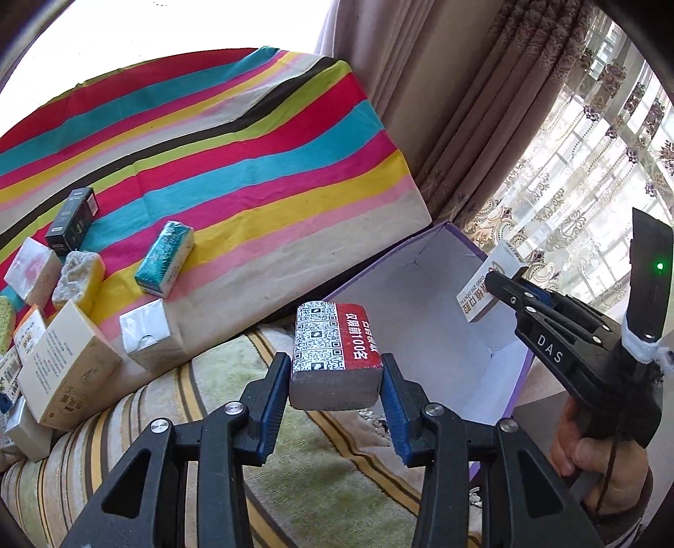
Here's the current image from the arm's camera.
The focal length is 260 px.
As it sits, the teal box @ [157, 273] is 29 mm tall.
